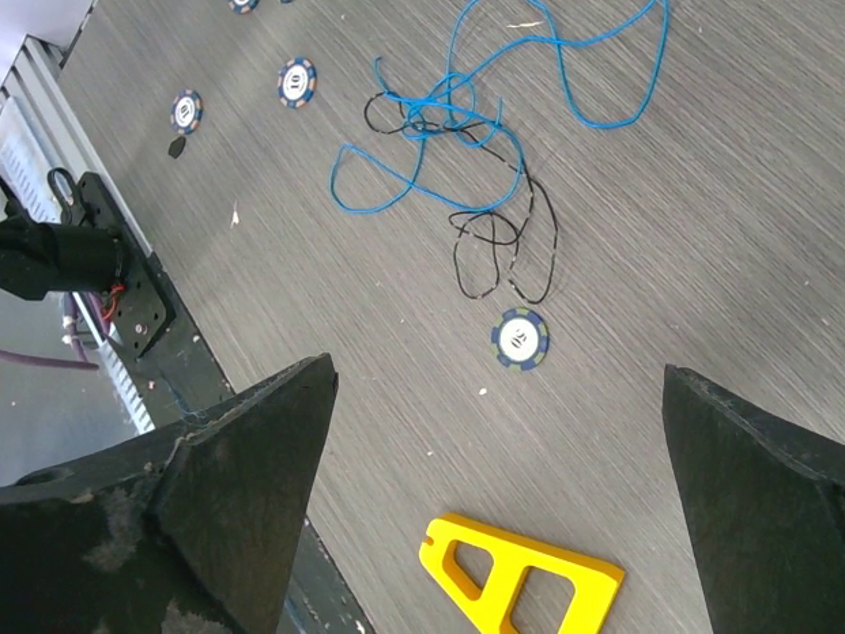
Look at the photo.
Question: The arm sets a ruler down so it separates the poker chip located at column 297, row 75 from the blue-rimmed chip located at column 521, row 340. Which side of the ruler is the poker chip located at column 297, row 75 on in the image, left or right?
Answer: left

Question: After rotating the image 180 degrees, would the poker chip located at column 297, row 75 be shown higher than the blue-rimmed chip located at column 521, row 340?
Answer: no

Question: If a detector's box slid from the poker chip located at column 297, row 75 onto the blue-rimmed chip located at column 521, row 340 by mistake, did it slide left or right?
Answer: right

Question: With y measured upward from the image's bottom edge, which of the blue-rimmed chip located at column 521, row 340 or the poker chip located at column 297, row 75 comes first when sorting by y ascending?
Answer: the blue-rimmed chip

